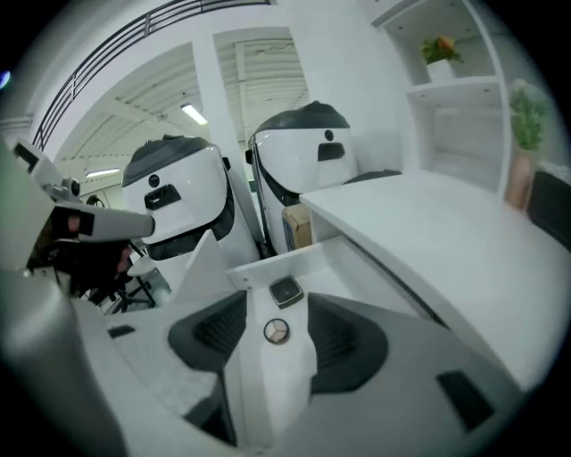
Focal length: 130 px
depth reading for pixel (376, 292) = 21 cm
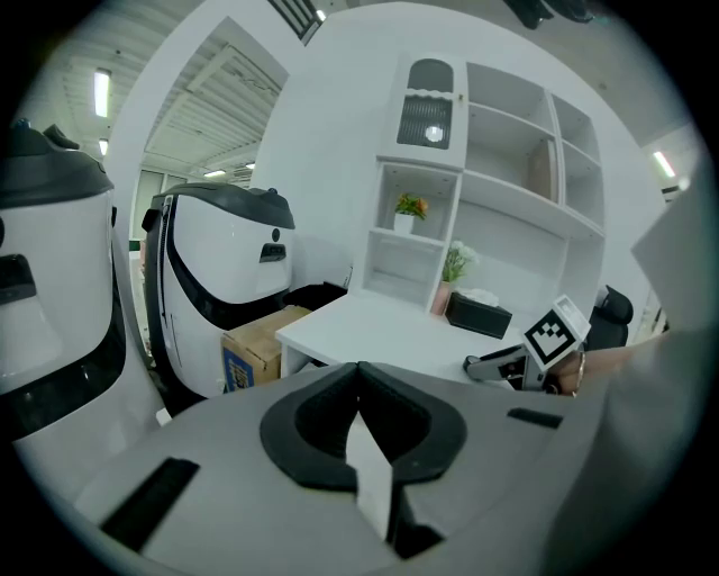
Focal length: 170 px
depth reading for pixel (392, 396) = 7 cm
